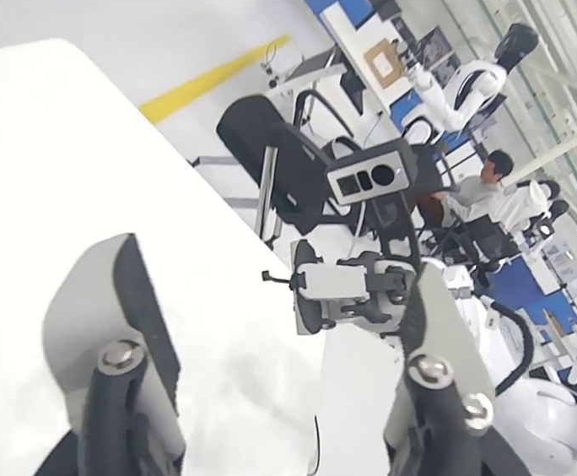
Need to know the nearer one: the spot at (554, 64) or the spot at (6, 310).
The spot at (6, 310).
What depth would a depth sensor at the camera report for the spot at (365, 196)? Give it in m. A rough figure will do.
0.3 meters.
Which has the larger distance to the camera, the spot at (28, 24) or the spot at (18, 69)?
The spot at (28, 24).
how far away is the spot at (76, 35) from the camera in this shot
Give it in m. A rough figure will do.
1.7 meters.
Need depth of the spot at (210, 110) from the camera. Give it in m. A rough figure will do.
2.3 meters.
